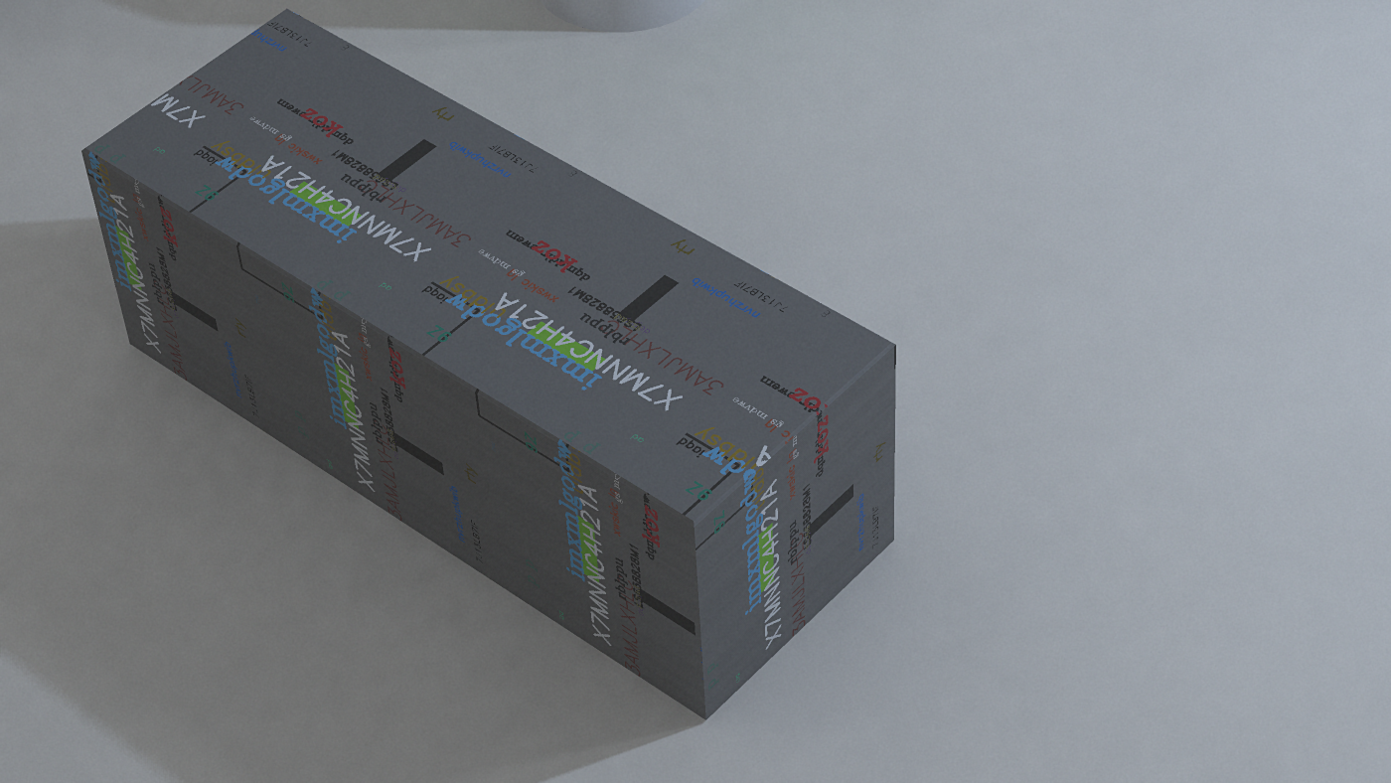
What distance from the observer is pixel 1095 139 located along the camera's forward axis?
857 millimetres

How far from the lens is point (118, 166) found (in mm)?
757

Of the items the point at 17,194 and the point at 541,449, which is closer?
the point at 541,449

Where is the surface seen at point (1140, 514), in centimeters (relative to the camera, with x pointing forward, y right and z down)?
(75.6, 11.4, 3.1)

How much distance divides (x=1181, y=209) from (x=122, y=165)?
0.967 feet

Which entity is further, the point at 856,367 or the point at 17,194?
the point at 17,194

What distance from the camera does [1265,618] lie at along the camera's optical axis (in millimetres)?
730

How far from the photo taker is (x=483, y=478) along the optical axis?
71.9 cm

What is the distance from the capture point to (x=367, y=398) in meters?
0.736

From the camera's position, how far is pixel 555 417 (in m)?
0.688

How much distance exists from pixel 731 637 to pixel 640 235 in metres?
0.103

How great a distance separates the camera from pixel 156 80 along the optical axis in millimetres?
893

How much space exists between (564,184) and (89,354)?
0.155 meters

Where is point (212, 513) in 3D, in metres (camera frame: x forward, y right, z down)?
(0.769, -0.126, 0.032)

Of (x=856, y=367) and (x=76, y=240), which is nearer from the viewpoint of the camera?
(x=856, y=367)

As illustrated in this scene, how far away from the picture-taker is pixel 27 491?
77.7 centimetres

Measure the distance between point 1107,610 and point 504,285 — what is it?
0.557ft
